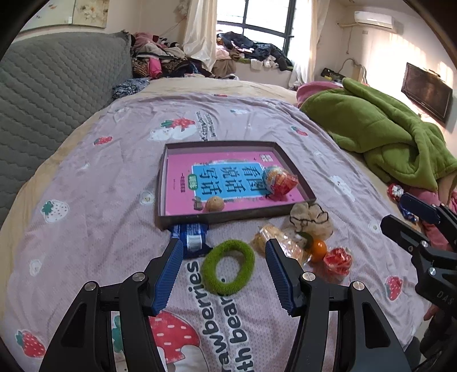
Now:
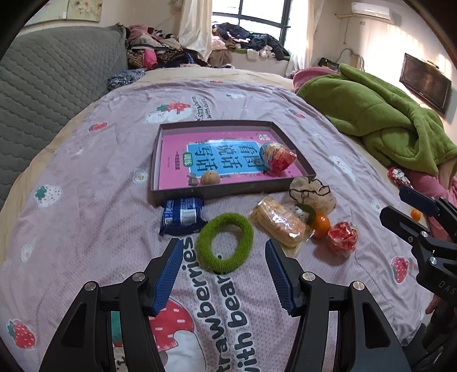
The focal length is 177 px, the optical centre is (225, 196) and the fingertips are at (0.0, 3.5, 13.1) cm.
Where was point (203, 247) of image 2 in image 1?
[209, 272]
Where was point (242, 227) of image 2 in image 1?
[245, 253]
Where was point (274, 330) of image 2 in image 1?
[270, 346]
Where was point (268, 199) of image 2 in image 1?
[269, 226]
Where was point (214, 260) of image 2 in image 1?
[218, 284]
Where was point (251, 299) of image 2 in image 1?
[251, 319]
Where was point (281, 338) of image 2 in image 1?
[276, 353]
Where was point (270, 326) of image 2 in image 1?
[267, 342]
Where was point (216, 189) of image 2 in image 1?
[220, 215]
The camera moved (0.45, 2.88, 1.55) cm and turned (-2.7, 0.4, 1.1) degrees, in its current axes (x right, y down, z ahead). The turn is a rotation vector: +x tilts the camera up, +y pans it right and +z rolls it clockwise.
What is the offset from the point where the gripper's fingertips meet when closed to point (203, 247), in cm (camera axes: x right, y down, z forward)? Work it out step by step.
Match in image 1: (209, 272)
Lens distortion: too large to triangulate
Depth by eye ≈ 20.6 cm
Right of the camera ≈ -2.7 cm
Down from the camera ≈ 6.2 cm
Offset = (right, down, depth) − fingertips = (-2.7, 6.2, 20.6) − (0.0, 3.5, 13.1) = (-2.7, 2.7, 7.5) cm
Would the fingertips close on that exact spot? no
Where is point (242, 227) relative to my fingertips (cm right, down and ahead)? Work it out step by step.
Match in image 1: (245, 253)
Lens distortion: too large to triangulate
Depth by eye ≈ 22.7 cm
Right of the camera = (x − centre x) × depth / focal length = (242 − 225) × 22.7 / 177 = 2.2 cm
Down from the camera = (y − centre y) × depth / focal length = (227 − 196) × 22.7 / 177 = 4.0 cm
Offset = (right, down, depth) − fingertips = (2.2, 4.0, 22.7) − (0.0, 3.5, 13.1) = (2.2, 0.5, 9.6) cm
Would the fingertips close on that exact spot? no
